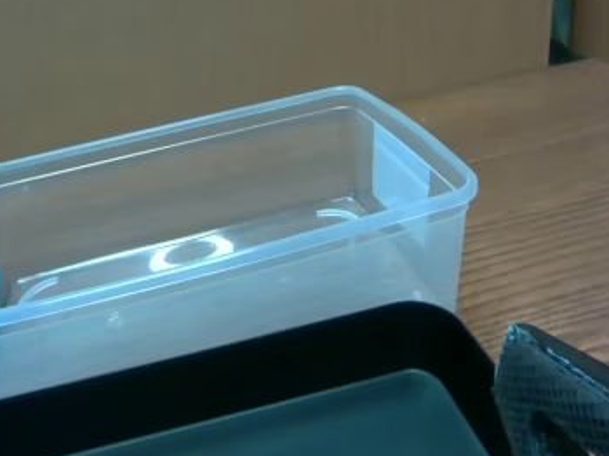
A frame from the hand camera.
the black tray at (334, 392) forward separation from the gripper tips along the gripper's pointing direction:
15 cm
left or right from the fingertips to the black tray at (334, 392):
right
